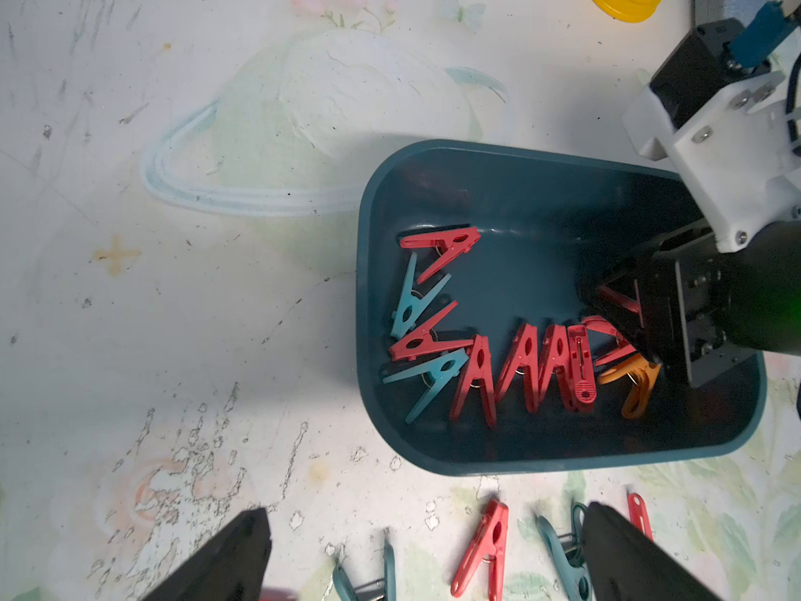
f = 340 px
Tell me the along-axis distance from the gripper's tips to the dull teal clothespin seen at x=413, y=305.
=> Approx. 13.9 cm
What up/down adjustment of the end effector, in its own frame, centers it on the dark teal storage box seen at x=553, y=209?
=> Up 4.4 cm
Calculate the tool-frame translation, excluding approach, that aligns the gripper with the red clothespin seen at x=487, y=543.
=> Right 3.7 cm, down 11.8 cm
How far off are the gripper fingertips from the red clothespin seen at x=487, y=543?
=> Approx. 13.8 cm
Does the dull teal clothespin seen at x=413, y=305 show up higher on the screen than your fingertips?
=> Yes
